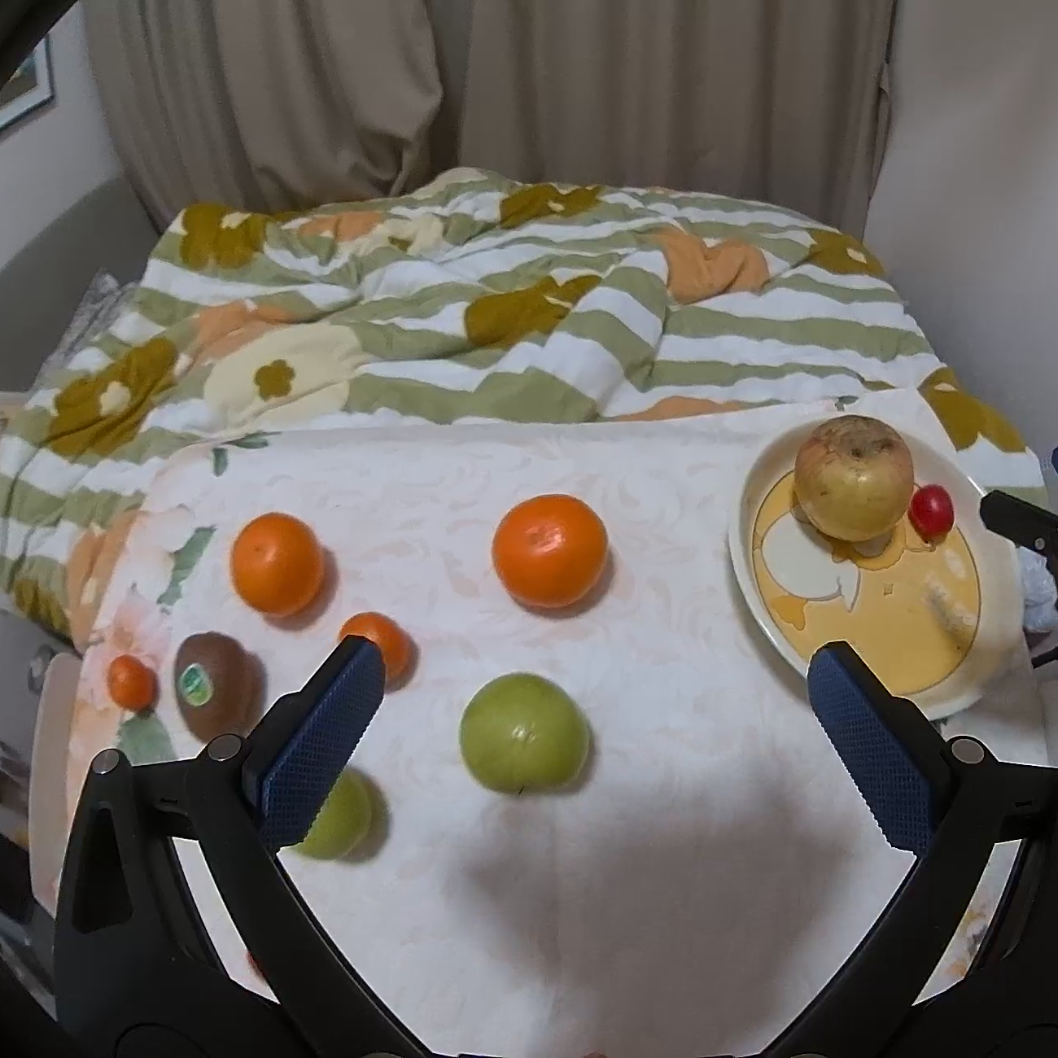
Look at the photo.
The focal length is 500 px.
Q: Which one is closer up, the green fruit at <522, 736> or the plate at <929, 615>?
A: The green fruit.
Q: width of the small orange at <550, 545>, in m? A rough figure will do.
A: Around 0.06 meters.
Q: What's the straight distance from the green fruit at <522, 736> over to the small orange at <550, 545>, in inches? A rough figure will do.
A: Around 4 inches.
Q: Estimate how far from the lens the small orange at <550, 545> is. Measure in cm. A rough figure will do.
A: Around 23 centimeters.
